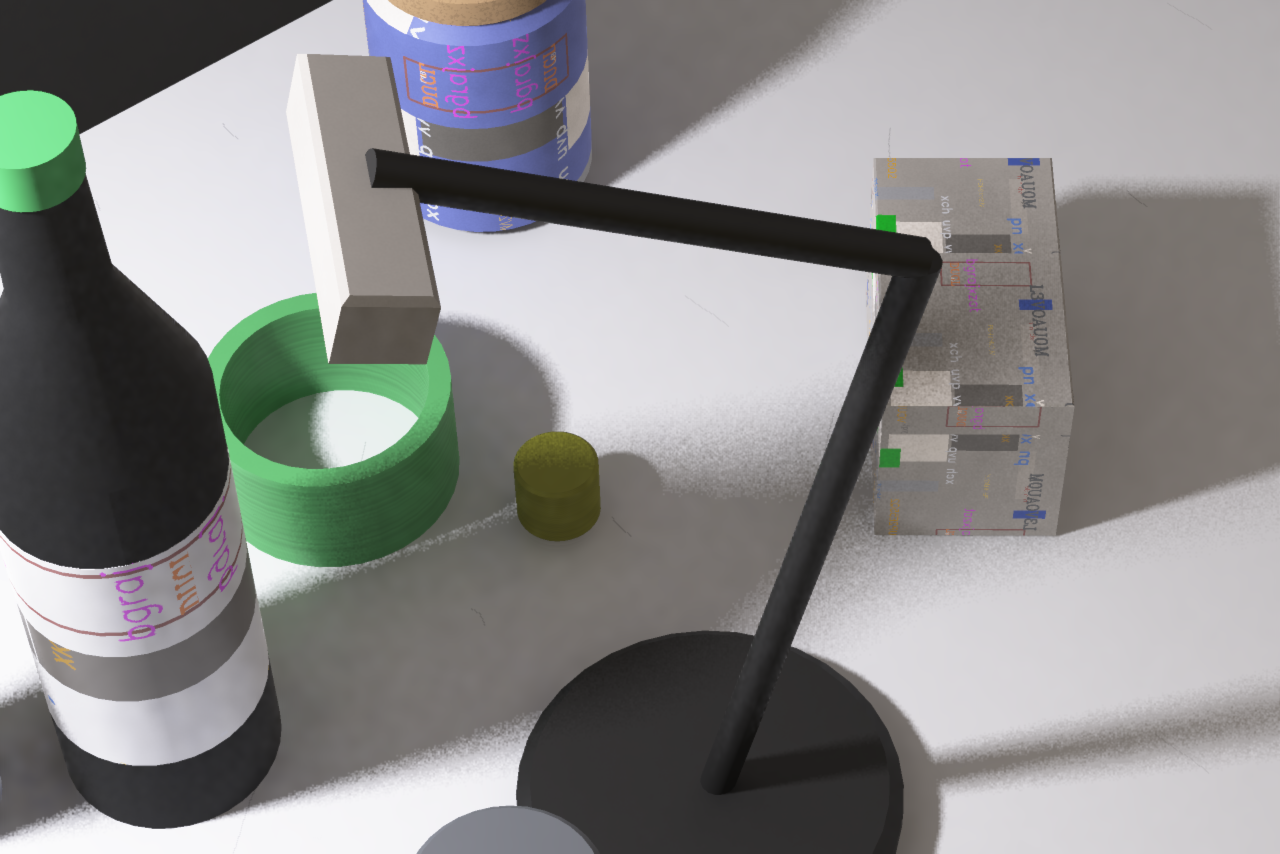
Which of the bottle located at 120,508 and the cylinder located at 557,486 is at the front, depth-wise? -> the bottle
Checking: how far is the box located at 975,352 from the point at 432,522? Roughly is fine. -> 0.21 metres
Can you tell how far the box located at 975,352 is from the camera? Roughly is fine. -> 1.07 metres
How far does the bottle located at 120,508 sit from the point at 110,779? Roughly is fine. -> 0.15 metres
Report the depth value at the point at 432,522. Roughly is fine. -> 1.12 metres
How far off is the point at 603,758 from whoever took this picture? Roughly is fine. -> 1.04 metres
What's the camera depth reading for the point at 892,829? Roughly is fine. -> 1.02 metres
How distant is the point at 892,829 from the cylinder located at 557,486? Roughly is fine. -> 0.18 metres
